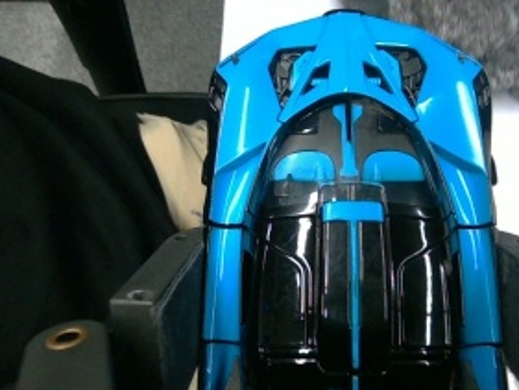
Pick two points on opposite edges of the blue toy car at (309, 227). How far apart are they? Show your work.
True size ≈ 5.6 cm
Edge pixels: (208, 229), (494, 224)
Size in the image = √((494 - 208)² + (229 - 224)²) = 286 px
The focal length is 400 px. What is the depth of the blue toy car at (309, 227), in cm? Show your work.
Depth = focal length × true size / size in the image = 400 × 5.6 / 286 = 7.8 cm
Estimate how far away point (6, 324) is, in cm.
25.8
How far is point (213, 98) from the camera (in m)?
0.09
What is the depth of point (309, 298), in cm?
7.5
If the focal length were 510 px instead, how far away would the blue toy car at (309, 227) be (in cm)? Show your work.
Depth = focal length × true size / size in the image = 510 × 5.6 / 286 = 10.0 cm
